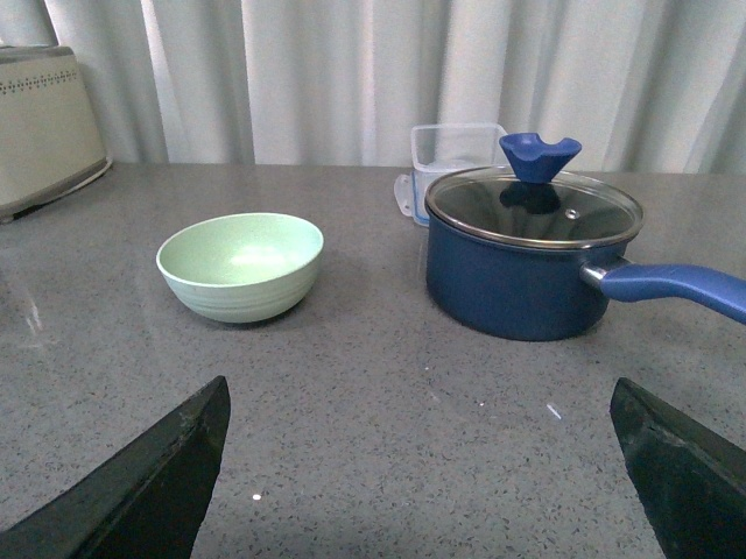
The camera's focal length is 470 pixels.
camera-to-green bowl distance (meters): 0.44
the green bowl real width (meters): 0.12
the blue handle seen at x=716, y=290 camera depth (meters): 0.25
the blue handle seen at x=716, y=290 ↔ the green bowl seen at x=241, y=267 distance (meters): 0.36
